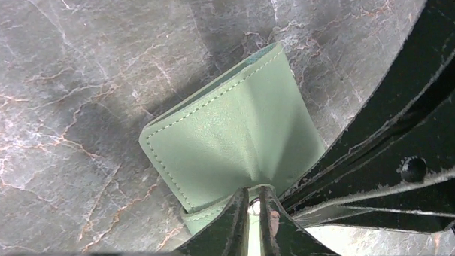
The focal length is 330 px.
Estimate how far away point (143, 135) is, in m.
0.130
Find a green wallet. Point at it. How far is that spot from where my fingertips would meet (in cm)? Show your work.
Where the fingertips would meet: at (252, 194), depth ~ 14.9 cm
Green wallet: at (235, 139), depth ~ 14.7 cm
Ahead = object depth - fingertip depth = 14.7 - 14.9 = -0.2 cm
Right of the fingertips ~ -0.8 cm
Down from the fingertips ~ -2.5 cm
Straight-line distance = sqrt(ahead**2 + right**2 + down**2) = sqrt((-0.2)**2 + (-0.8)**2 + (-2.5)**2) = 2.6 cm
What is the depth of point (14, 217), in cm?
12.2
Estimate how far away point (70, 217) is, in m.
0.132
